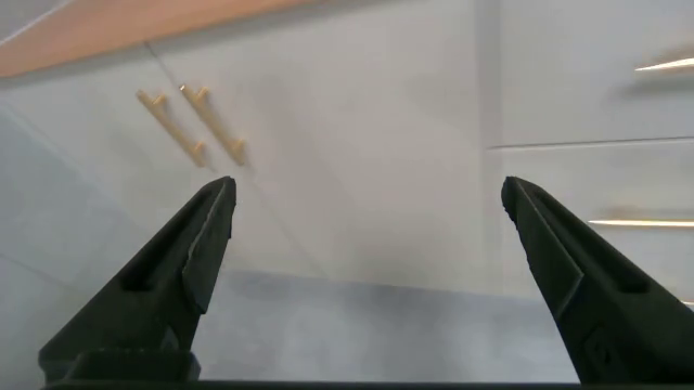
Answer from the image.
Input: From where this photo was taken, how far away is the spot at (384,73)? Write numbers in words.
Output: thirty-eight centimetres
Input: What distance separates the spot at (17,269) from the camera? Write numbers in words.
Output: sixty-nine centimetres
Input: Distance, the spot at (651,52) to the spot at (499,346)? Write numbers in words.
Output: sixty-seven centimetres
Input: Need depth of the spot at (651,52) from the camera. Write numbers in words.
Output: thirty centimetres
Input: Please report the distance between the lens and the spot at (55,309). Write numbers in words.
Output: seventy-four centimetres
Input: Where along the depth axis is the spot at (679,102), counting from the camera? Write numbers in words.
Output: thirty-three centimetres
